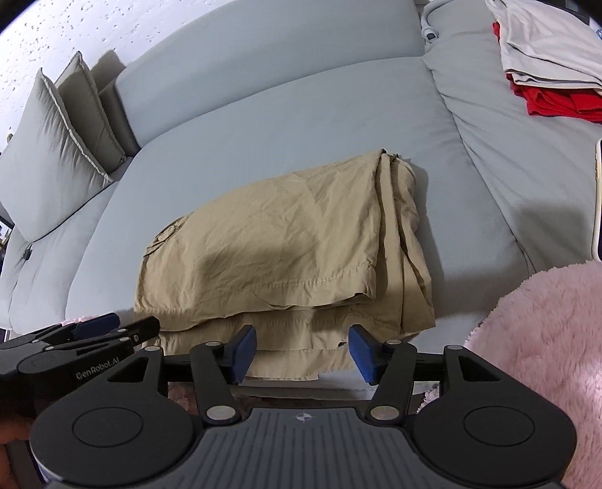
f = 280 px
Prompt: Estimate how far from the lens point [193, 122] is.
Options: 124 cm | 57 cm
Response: 57 cm

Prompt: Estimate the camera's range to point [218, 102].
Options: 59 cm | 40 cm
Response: 59 cm

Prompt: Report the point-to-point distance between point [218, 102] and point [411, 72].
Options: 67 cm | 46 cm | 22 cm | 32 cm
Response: 46 cm

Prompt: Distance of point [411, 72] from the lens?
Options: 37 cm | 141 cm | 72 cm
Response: 37 cm

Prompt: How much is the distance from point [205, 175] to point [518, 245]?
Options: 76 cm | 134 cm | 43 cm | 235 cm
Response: 43 cm

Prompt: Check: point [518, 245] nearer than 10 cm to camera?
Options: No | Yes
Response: No

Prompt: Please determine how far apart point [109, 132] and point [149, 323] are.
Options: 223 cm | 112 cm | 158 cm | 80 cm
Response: 80 cm

